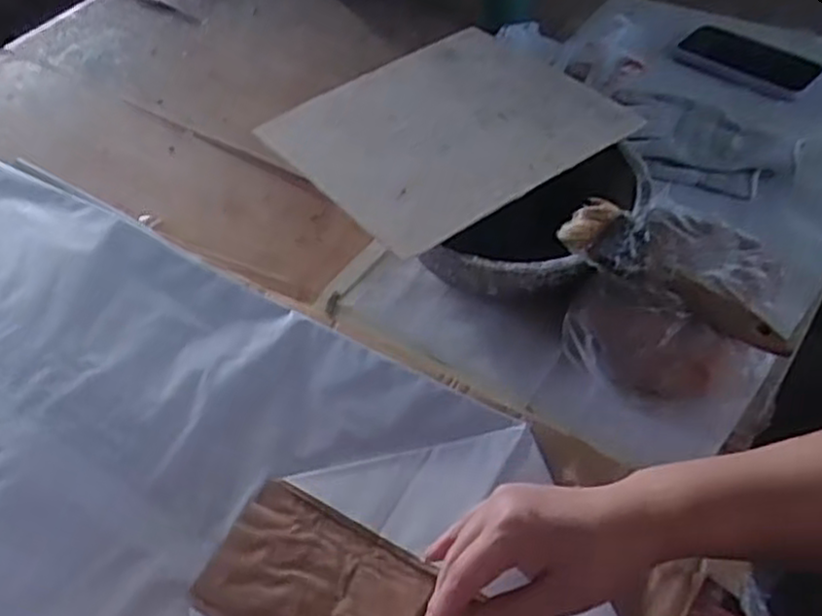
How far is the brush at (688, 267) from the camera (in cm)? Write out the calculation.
Opposite edges: (567, 248), (789, 342)
Actual size parallel to the image plane ≈ 17.7 cm
Apparent size = sqrt((789 - 567)^2 + (342 - 248)^2) = 241 px
Focal length ≈ 750 px
Distance from the camera = focal length * actual size / apparent size = 750 * 17.7 / 241 = 55.1 cm
